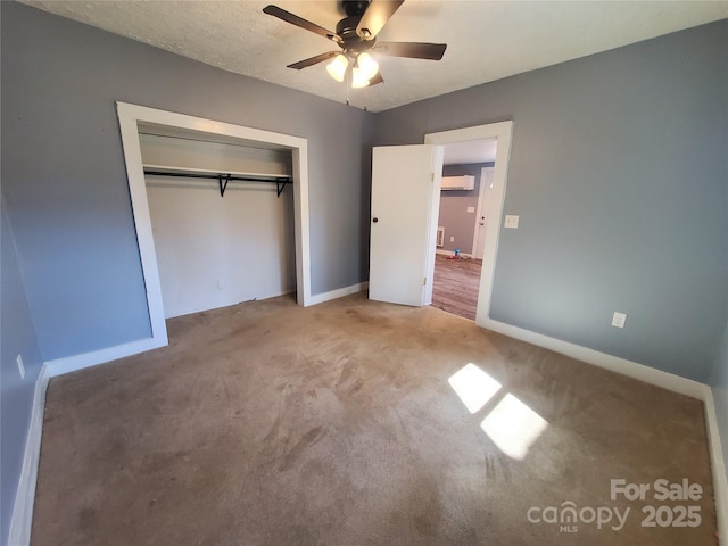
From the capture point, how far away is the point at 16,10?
1.70 metres

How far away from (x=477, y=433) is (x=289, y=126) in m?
3.12

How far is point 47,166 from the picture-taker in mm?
1895

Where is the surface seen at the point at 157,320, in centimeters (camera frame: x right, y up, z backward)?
(-176, -40, -246)

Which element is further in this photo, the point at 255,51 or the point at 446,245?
the point at 446,245

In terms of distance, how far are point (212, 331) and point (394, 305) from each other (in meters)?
2.04

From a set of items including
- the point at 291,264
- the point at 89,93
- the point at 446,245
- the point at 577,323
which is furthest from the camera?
the point at 446,245

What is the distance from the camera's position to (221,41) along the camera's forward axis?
2066 millimetres

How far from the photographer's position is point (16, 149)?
5.86 feet

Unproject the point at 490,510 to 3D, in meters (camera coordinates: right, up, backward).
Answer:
(0.55, -1.02, -1.25)

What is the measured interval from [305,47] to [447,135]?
1623 mm

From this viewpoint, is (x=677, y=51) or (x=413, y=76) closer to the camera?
(x=677, y=51)

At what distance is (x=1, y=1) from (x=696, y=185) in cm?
436

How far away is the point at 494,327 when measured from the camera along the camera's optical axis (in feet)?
9.75

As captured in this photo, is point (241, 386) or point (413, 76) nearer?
point (241, 386)

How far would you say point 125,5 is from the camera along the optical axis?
170cm

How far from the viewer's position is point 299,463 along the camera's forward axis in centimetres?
144

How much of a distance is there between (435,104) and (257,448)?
11.3 ft

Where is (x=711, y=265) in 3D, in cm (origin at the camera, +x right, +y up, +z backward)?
(227, 5, -189)

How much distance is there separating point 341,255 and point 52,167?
2.64 meters

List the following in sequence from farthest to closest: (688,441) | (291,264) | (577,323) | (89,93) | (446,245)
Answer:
1. (446,245)
2. (291,264)
3. (577,323)
4. (89,93)
5. (688,441)

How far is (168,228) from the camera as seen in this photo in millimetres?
2949

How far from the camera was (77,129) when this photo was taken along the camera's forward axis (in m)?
1.96
